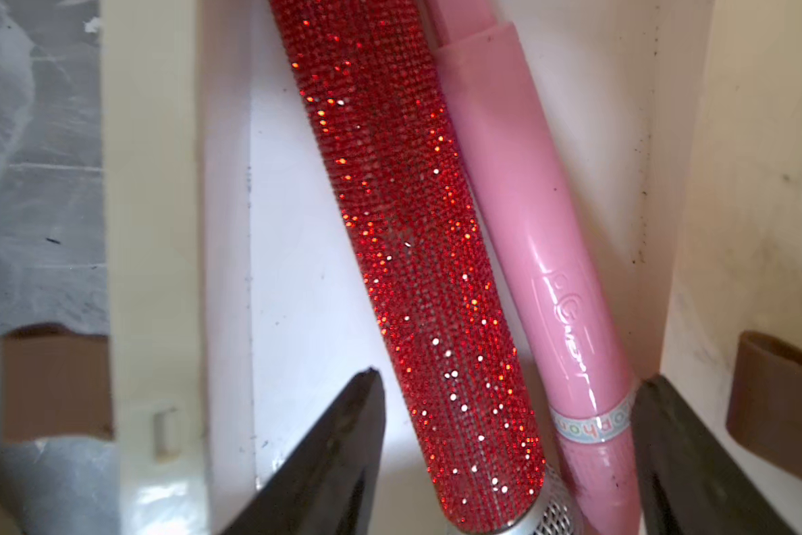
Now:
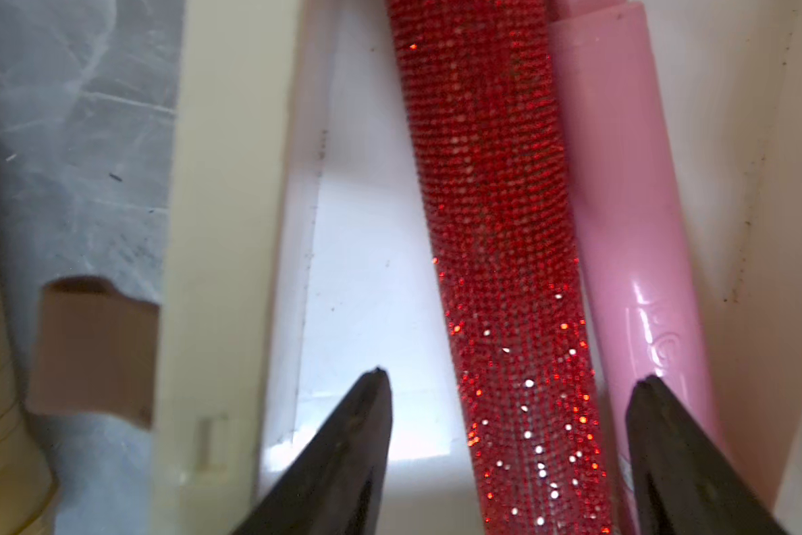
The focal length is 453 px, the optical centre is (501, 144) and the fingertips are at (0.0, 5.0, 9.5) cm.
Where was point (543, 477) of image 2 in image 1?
[471, 431]
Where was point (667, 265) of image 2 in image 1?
[562, 237]
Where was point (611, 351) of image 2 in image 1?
[527, 318]
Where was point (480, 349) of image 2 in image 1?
[404, 332]
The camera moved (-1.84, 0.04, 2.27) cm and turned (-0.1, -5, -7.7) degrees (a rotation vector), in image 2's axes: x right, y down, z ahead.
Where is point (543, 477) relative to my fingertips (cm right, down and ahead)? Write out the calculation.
In image 1: (471, 431)
Lens distortion: small
Without the rotation = (471, 431) rotated by (0.1, 5, 7.7) degrees = (473, 424)
Disparity in x = 473 - 543 = -70 px
Pixels from centre = 473 - 501 = -28 px
Depth = (focal length · move right - pixels from centre · move ahead) / disparity = (453 · (-1.84) - (-28) · 2.27) / (-70) = (-833.52 - (-63.56)) / (-70) = -769.96 / (-70) = 11.0 cm
Right of the camera ≈ 1.0 cm
Down from the camera ≈ 7.6 cm
Offset = (right, down, depth) - fingertips = (1.0, 7.6, 11.0) - (0.0, 5.0, 9.5) = (1.0, 2.6, 1.5) cm
Between the fingers? no
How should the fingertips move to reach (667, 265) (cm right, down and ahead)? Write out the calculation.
In image 1: (562, 237)
Lens distortion: small
Without the rotation = (562, 237) rotated by (0.1, 5, 7.7) degrees = (589, 248)
Disparity in x = 589 - 667 = -78 px
Pixels from centre = 589 - 501 = 88 px
Depth = (focal length · move right - pixels from centre · move ahead) / disparity = (453 · (-1.84) - 88 · 2.27) / (-78) = (-833.52 - 199.76) / (-78) = -1033.28 / (-78) = 13.2 cm
Right of the camera ≈ 4.8 cm
Down from the camera ≈ 3.3 cm
Offset = (right, down, depth) - fingertips = (4.8, 3.3, 13.2) - (0.0, 5.0, 9.5) = (4.8, -1.7, 3.7) cm
Between the fingers? no
